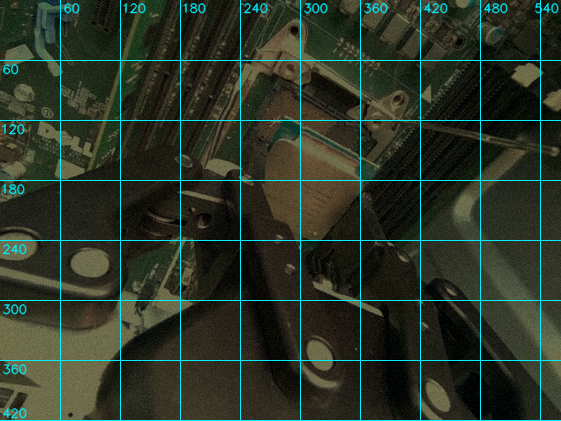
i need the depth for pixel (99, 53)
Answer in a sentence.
I'd estimate 15 cm.
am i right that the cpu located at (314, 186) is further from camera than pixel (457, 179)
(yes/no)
No.
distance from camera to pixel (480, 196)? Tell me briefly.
Somewhere near 18 cm.
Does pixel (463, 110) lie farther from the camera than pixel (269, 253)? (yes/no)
Yes.
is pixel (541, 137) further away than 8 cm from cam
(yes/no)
Yes.
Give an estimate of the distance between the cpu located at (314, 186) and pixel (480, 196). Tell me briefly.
10 cm or so.
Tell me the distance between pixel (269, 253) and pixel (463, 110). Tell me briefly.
approx 13 cm
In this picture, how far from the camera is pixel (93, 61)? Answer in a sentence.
It's 15 cm away.
